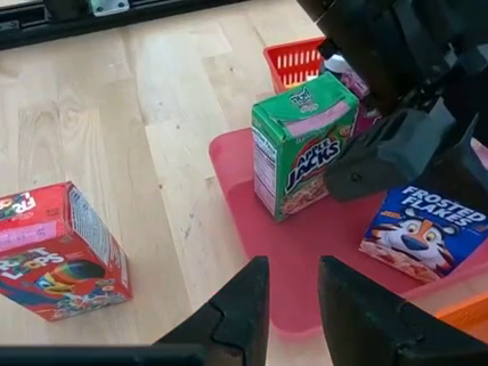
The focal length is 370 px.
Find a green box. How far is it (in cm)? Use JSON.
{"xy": [303, 119], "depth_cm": 27.0}
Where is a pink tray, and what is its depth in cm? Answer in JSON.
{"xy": [324, 229], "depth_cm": 35.5}
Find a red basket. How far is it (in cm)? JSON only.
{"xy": [293, 58], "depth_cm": 42.8}
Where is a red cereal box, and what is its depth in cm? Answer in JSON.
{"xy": [34, 245], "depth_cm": 21.8}
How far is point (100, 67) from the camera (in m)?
0.48
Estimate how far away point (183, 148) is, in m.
0.41
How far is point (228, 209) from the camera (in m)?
0.37
